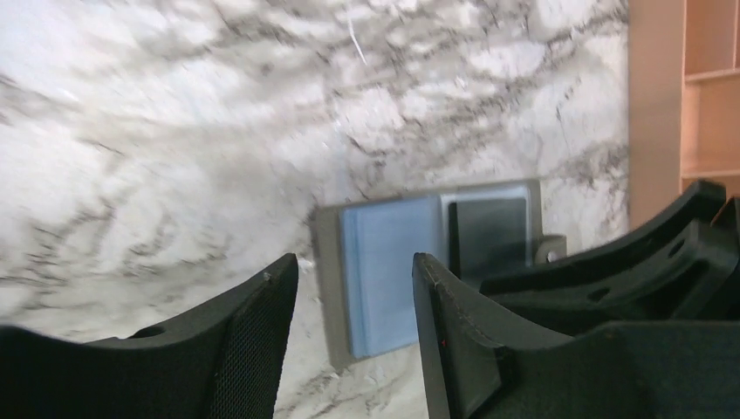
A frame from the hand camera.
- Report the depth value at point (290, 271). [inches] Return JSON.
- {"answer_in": 5.1}
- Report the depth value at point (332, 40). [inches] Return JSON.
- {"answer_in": 8.5}
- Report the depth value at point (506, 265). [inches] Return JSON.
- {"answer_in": 10.2}
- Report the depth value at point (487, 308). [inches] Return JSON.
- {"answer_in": 3.5}
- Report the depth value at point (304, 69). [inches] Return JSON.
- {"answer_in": 8.3}
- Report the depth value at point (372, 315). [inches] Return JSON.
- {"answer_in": 9.2}
